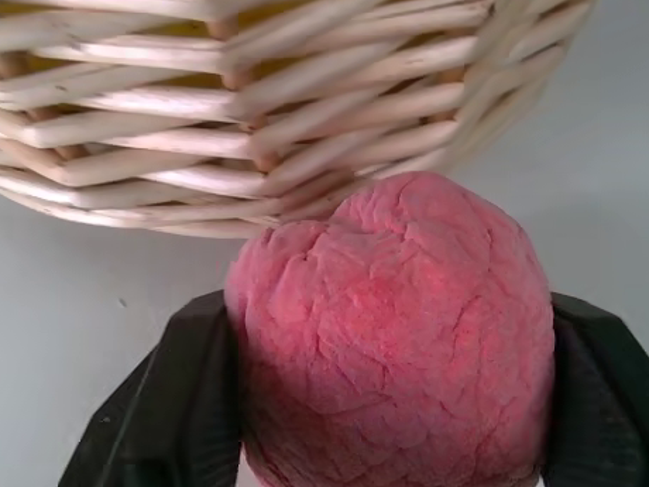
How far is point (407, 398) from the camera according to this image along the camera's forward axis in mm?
69

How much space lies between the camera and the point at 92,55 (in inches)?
3.13

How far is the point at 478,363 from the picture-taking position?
6.9 centimetres

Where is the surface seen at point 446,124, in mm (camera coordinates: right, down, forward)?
(23, -22, 105)

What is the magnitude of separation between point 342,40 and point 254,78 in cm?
1.4

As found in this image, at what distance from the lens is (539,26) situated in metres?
0.107

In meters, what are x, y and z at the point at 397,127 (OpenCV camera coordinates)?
(0.014, -0.022, 0.105)

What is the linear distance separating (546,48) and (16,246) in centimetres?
12.4

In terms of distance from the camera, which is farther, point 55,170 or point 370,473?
point 55,170

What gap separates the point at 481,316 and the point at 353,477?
0.027 meters

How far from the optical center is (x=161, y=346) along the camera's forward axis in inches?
2.87

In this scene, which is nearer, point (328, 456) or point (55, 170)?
point (328, 456)

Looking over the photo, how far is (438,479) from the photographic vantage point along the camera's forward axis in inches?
2.76

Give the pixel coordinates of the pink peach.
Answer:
(392,374)

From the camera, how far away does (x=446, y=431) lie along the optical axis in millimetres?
69

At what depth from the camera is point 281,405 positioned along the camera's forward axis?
7.4cm
